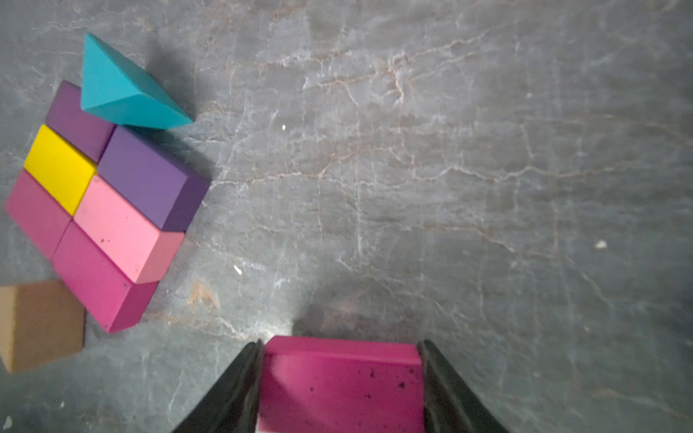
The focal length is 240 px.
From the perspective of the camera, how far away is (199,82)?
0.464 feet

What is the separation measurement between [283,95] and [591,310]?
0.502 feet

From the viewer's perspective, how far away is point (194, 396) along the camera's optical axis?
0.123 metres

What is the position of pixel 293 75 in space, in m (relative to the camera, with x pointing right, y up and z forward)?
(-0.023, 0.068, 0.125)

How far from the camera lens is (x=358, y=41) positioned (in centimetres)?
11.7

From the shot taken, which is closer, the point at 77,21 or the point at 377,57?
the point at 377,57

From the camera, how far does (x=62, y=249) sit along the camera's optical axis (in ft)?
0.455

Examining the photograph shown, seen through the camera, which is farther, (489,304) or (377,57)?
(377,57)

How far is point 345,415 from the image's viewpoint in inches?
3.39

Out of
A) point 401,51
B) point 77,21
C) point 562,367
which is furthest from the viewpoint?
point 77,21

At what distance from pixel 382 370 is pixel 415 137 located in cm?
8.7

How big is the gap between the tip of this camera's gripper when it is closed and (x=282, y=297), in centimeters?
3.7

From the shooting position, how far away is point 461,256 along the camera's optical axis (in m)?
0.097

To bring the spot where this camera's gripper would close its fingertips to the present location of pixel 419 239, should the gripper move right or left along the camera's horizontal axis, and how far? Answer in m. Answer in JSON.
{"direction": "right", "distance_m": 0.033}

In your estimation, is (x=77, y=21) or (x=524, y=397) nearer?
(x=524, y=397)

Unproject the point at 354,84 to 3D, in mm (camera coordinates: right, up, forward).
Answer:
(7, 58, 116)

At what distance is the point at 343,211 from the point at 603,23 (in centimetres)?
12.0

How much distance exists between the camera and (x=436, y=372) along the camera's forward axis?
0.078 meters

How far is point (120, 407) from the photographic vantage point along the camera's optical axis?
0.135 metres

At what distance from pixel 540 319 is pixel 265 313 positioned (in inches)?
4.45

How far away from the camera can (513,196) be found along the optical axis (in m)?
0.094

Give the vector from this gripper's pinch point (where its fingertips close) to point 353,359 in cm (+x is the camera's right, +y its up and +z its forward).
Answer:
(0.5, 0.3, -0.9)

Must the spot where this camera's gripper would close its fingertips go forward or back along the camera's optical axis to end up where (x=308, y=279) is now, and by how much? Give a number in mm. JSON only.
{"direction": "forward", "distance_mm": 18}

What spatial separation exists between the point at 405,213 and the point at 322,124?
0.057m

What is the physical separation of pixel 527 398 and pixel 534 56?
12.2 cm

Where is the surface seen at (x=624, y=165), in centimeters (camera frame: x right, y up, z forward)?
(10.1, 1.6, 8.6)

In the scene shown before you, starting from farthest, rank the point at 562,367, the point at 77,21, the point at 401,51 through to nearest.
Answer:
1. the point at 77,21
2. the point at 401,51
3. the point at 562,367
